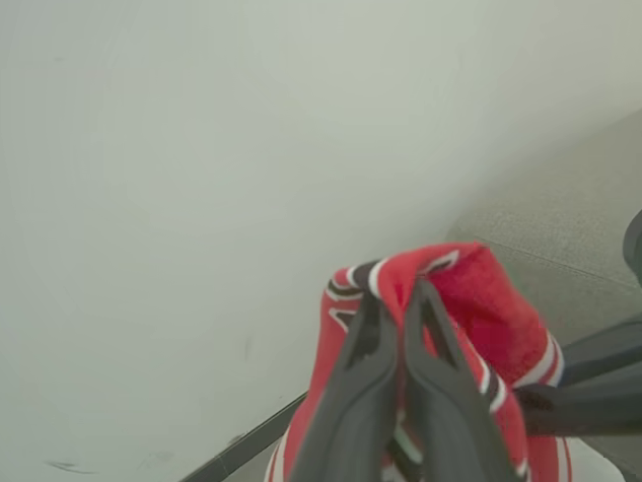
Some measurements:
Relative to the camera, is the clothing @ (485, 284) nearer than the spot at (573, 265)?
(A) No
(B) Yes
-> B
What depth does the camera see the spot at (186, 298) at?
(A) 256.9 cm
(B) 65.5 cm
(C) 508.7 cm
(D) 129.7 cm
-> B
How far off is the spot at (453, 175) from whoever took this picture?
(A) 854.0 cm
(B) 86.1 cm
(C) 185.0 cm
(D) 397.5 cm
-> B
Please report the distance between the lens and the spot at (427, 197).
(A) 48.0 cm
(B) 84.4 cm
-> B
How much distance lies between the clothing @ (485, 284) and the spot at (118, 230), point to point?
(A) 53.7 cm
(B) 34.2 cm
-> A
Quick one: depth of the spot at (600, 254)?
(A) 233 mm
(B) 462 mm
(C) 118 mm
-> B
